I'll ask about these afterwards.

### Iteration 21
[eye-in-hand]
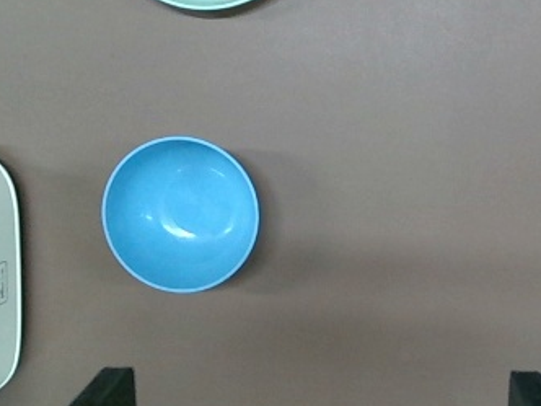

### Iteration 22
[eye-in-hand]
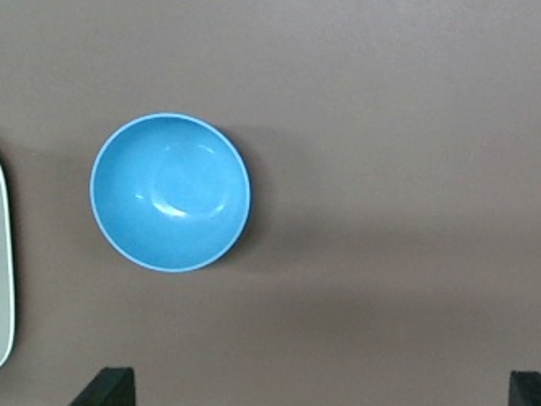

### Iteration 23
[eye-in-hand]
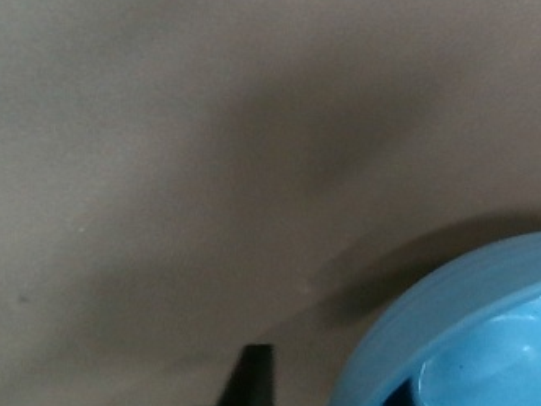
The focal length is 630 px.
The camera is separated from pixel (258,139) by 16.1 centimetres.
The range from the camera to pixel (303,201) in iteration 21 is 59.3 centimetres.
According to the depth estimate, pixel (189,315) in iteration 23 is 18.0 centimetres from the camera.
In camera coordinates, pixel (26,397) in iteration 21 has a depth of 67.0 centimetres.
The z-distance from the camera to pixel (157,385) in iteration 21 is 64.5 centimetres.
